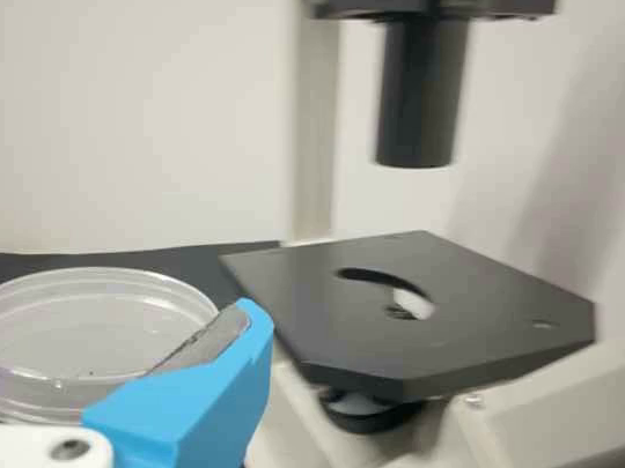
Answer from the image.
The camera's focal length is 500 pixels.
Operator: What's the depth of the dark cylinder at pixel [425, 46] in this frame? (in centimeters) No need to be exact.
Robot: 25
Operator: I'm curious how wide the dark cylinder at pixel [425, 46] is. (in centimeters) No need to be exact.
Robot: 4
